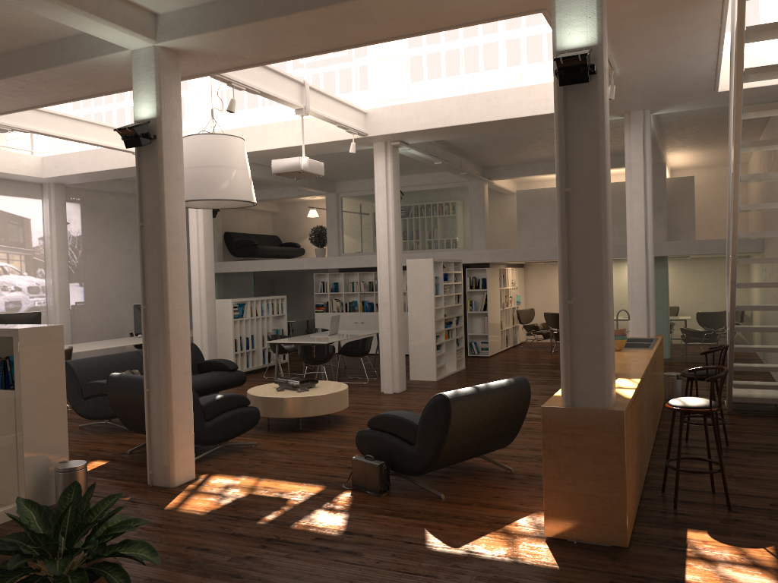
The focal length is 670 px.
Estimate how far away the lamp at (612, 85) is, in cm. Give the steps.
Edges: (612, 71), (610, 99)
Actual size: about 37.8 cm
Size in the image = sqrt((612 - 610)^2 + (99 - 71)^2) = 28 px
Distance from the camera = focal length * actual size / size in the image = 670 * 37.8 / 28 = 904.5 cm
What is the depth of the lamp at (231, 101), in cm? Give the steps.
Edges: (234, 87), (227, 112)
Actual size: about 34.7 cm
Size in the image = sqrt((234 - 227)^2 + (112 - 87)^2) = 26 px
Distance from the camera = focal length * actual size / size in the image = 670 * 34.7 / 26 = 894.2 cm
